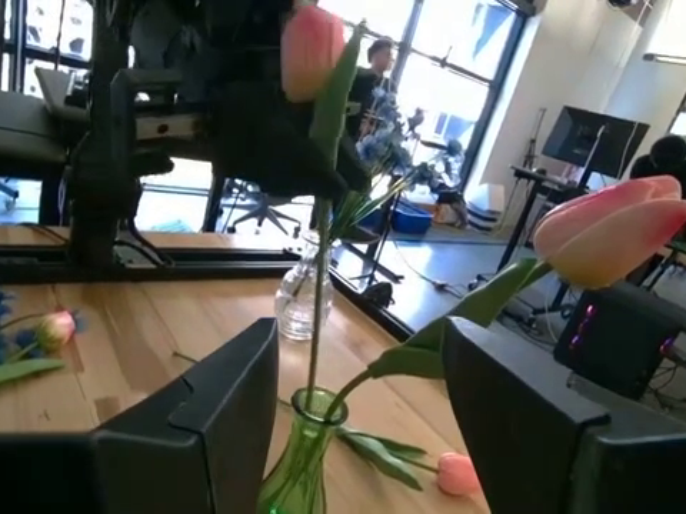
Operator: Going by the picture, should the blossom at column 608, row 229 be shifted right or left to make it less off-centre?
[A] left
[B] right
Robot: [A] left
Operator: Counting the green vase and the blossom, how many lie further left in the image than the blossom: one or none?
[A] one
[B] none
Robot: [A] one
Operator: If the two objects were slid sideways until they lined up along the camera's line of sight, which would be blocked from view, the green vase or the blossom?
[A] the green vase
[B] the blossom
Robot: [A] the green vase
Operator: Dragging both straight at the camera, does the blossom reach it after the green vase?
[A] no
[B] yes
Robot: [A] no
